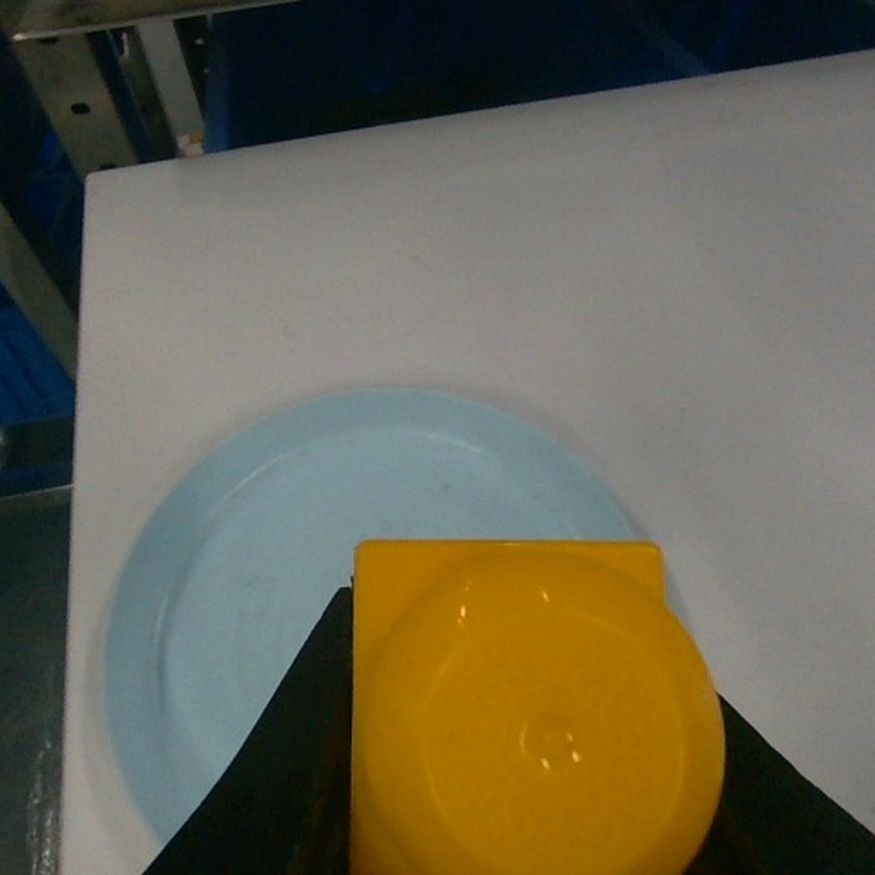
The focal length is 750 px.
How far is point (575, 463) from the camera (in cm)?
27.9
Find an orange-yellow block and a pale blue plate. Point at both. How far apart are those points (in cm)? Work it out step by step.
Orange-yellow block: pixel (527, 713), depth ≈ 6.2 cm
Pale blue plate: pixel (283, 549), depth ≈ 26.9 cm
Offset in the image plane ≈ 5.5 cm
Depth offset = 26.9 - 6.2 = 20.7 cm
Total distance = √(offset in the image plane² + depth offset²) = √(5.5² + 20.7²) = 21.4 cm
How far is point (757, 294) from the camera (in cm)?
32.9
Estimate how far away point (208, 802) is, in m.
0.06
